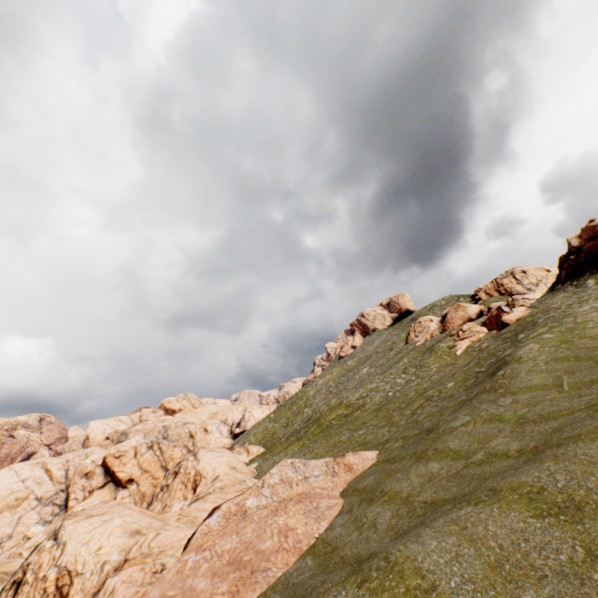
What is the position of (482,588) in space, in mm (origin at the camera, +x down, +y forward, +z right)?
(4571, 4727, 2902)

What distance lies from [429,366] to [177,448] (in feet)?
194

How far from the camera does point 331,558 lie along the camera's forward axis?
8828 millimetres

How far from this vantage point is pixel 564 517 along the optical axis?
534cm

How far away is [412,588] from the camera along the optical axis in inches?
200

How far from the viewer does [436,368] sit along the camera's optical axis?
4797 centimetres

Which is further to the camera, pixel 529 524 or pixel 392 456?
pixel 392 456

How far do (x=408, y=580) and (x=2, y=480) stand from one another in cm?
9752

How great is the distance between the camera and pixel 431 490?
10180 mm

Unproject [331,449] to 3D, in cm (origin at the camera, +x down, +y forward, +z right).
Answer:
(1457, 2888, 311)

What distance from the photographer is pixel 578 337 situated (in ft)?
59.4

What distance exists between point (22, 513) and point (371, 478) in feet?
285

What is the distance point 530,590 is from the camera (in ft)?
14.4

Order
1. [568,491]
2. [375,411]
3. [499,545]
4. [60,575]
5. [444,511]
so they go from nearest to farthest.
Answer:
[499,545]
[568,491]
[444,511]
[60,575]
[375,411]

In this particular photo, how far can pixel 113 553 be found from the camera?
61.0 ft

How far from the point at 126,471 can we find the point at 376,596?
254 ft

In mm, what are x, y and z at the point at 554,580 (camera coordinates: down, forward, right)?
(4133, 4387, 3749)

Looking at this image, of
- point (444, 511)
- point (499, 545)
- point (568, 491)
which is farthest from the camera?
point (444, 511)

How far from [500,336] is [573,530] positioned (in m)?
29.9

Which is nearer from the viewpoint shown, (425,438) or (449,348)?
(425,438)

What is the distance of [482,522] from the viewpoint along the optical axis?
5926mm

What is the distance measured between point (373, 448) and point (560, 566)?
20.2 meters

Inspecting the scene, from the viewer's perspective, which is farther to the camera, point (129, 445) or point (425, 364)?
point (129, 445)
